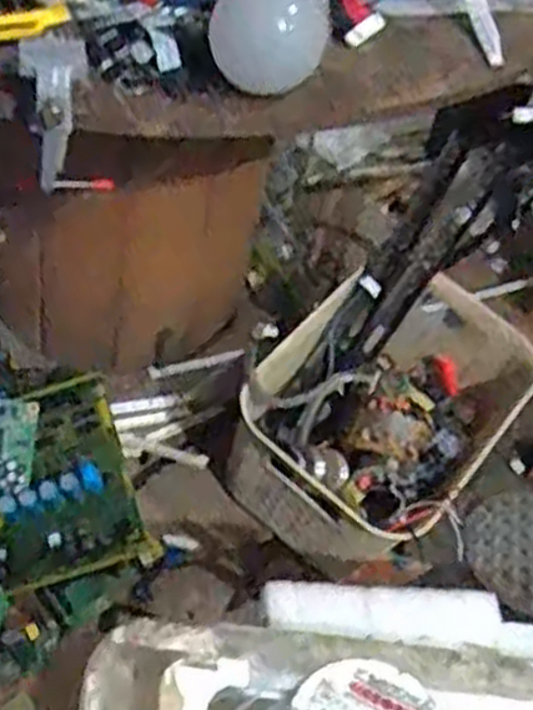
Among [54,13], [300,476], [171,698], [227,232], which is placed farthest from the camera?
[227,232]

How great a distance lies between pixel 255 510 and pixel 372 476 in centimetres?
11.9

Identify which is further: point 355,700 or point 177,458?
point 177,458

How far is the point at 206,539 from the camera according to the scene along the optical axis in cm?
88.6

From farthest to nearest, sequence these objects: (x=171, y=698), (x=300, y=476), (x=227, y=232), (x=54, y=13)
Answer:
(x=227, y=232) > (x=300, y=476) > (x=54, y=13) > (x=171, y=698)

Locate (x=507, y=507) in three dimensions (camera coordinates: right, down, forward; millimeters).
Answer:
(237, 152, 952)

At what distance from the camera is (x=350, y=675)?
0.502 metres

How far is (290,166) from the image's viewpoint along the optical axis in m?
1.189

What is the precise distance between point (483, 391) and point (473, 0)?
426mm

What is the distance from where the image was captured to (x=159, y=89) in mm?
527

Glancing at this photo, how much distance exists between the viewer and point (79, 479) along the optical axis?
83.1 cm

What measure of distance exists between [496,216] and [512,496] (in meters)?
0.449

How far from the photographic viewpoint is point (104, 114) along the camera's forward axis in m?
0.521

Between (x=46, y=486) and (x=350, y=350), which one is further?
(x=350, y=350)

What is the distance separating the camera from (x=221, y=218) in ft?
2.924

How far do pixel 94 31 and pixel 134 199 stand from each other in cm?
31.2

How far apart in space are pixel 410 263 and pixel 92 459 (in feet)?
1.198

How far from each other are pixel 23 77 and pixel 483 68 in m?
0.286

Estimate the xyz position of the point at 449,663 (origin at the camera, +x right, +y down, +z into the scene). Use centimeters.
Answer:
(10.0, 16.9, 51.8)

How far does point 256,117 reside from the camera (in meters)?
0.536

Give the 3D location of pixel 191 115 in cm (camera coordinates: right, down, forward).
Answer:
(-4.2, -13.2, 52.5)

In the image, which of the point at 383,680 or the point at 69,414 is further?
the point at 69,414

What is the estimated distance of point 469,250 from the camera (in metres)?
1.250
